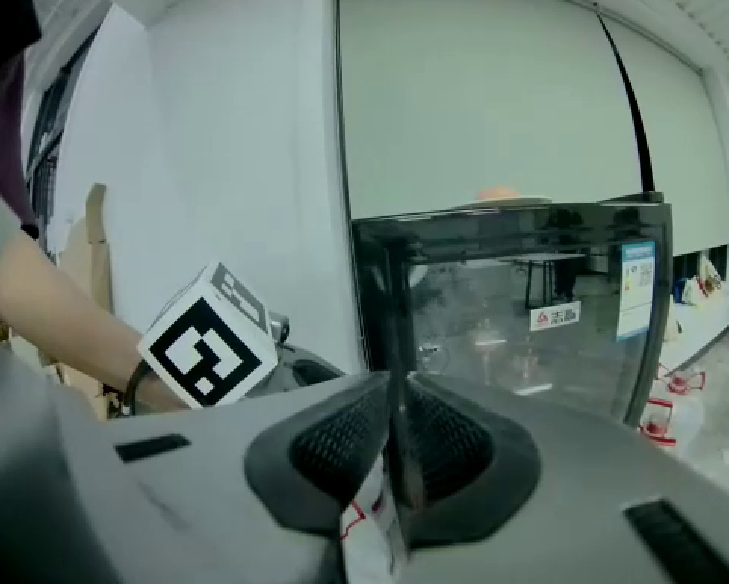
1. Estimate how far the spot at pixel (338,236) lies from the spot at pixel (551,177) in the physical scene. Measure in centimeters. Return JSON.
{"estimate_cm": 99.1}
2. Work out how far the spot at pixel (363,62) is from the camera's viewpoint. Measure in centimeters. Return JSON.
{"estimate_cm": 71.5}
3. What's the depth of the spot at pixel (430,74) in this frame in centimeters? Return JSON.
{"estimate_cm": 70.0}
4. If I'm looking through this camera, how far away is the spot at pixel (338,236) in centimeters? Return JSON.
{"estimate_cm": 79.7}
5. Where along the depth axis is the spot at pixel (551,177), counting from the camera in centimeters? Return JSON.
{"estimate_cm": 75.5}
